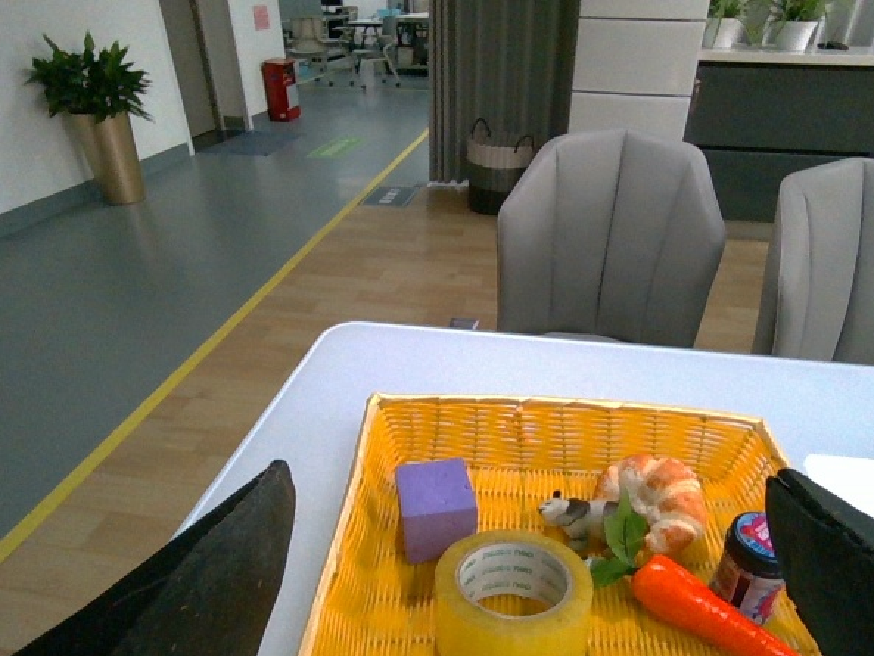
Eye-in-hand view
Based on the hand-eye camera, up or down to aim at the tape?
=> Down
